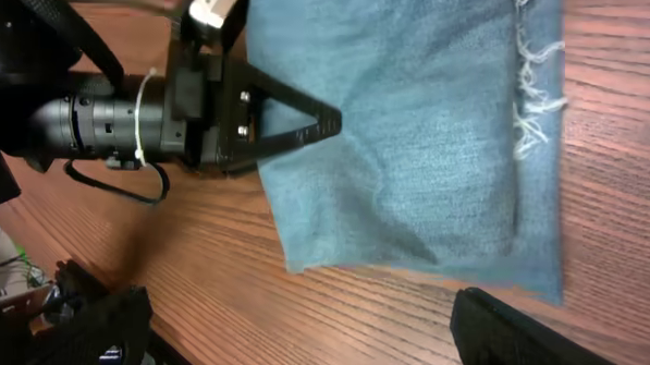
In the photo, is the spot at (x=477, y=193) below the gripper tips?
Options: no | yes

no

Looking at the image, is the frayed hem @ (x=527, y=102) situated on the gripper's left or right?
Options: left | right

right

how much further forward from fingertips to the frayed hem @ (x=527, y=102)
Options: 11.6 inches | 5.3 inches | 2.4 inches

5.3 inches

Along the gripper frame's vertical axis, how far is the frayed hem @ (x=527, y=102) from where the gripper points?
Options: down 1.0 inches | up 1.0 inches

up 1.0 inches

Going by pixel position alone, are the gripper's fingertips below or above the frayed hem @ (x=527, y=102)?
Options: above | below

below

